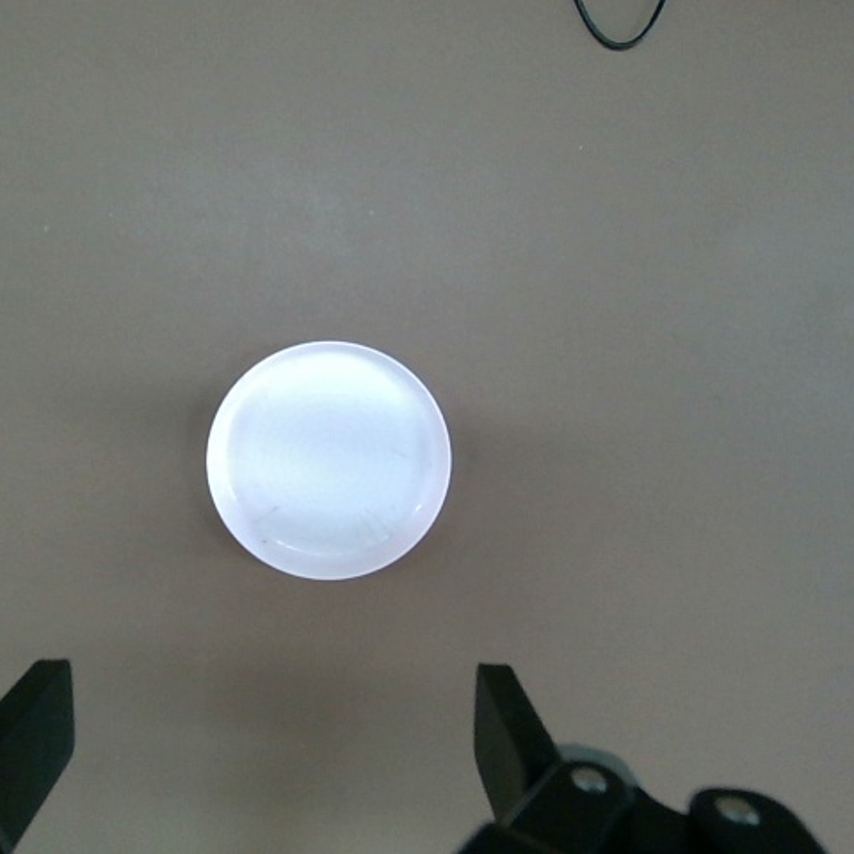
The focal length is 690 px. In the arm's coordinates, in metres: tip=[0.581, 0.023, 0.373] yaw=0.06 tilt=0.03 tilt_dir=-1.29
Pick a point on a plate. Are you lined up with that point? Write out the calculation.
Plate: pixel (328, 443)
Spot straight below the gripper: (304, 437)
Gap right in the image ~ 0.019 m
Gap up in the image ~ -0.005 m
Image right, in the arm's axes = (cos(yaw), sin(yaw)) = (cos(0.06), sin(0.06)) = (0.998, 0.060)
Image up, in the arm's axes = (-sin(yaw), cos(yaw)) = (-0.060, 0.998)
Move = gap right * image right + gap up * image up = 0.019 * (0.998, 0.060) + (-0.005) * (-0.060, 0.998) = (0.019, -0.004) m
Goal = tip + move = (0.581, 0.023) + (0.019, -0.004) = (0.600, 0.019) m
Distance to move = sqrt(0.019**2 + (-0.004)**2) = 0.019 m
Lined up (within 0.02 m)? 0.019 < 0.02, so yes
